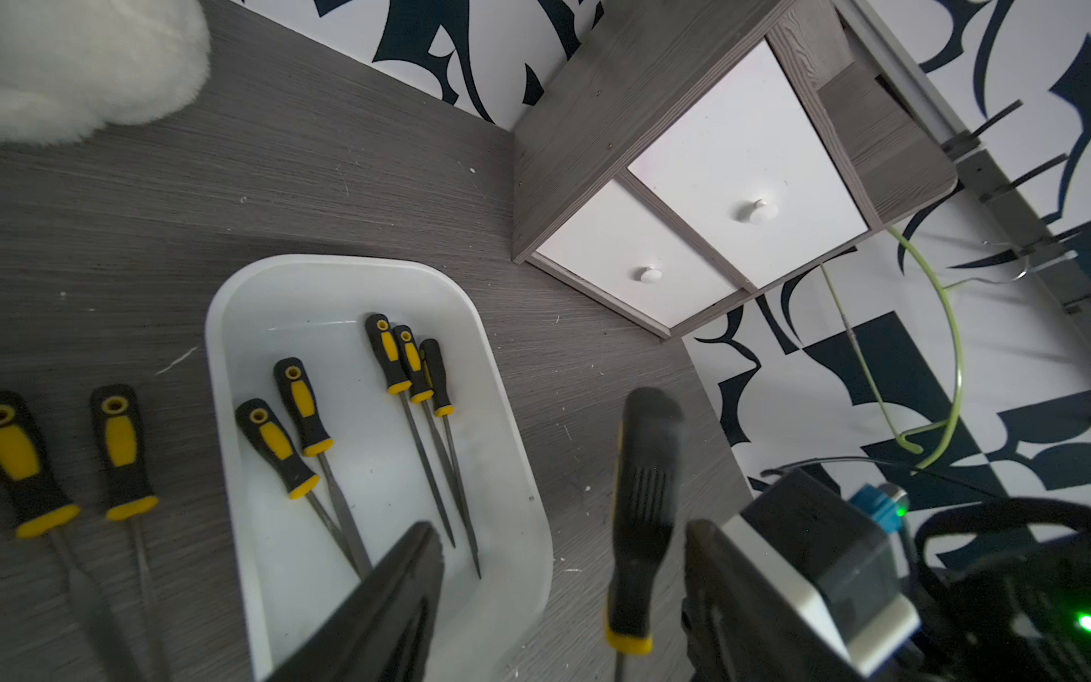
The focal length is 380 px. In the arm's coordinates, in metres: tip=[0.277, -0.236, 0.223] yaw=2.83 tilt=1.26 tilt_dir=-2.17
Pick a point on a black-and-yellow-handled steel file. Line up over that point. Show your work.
Black-and-yellow-handled steel file: at (644, 502)
Spot straight below the gripper: (313, 607)
Error right in the image ≈ 0.008 m
Error up in the image ≈ 0.007 m
Image right, in the arm's axes = (cos(yaw), sin(yaw)) = (cos(2.83), sin(2.83)) = (-0.952, 0.307)
Image up, in the arm's axes = (-sin(yaw), cos(yaw)) = (-0.307, -0.952)
Move = error right × image right + error up × image up = 0.008 × (-0.952, 0.307) + 0.007 × (-0.307, -0.952) = (-0.010, -0.004) m
New position = tip + move = (0.277, -0.236) + (-0.010, -0.004) = (0.267, -0.240) m
Length of the move = √((-0.010)² + (-0.004)²) = 0.011 m
Lined up before the move (within 0.02 m)? 0.011 < 0.02, so yes
